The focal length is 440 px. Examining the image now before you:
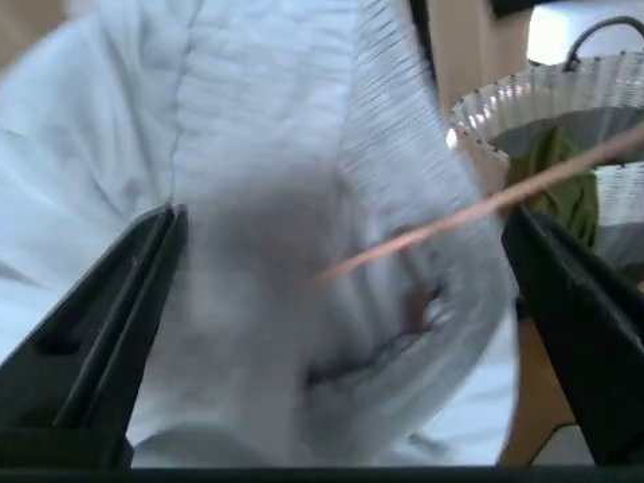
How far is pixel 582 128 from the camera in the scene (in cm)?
94.2

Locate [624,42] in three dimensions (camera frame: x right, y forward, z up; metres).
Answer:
(0.559, 0.820, 0.369)

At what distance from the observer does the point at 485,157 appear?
0.836m

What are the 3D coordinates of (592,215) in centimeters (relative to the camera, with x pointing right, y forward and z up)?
(41.6, 68.4, 4.1)

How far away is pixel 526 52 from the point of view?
4.561ft

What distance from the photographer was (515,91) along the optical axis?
891 mm

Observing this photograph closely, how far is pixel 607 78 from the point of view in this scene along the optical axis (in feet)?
2.856

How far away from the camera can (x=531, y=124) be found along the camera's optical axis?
3.036 feet

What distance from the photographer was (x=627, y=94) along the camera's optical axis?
882mm

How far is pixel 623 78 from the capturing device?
34.01 inches

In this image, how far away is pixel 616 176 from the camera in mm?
672
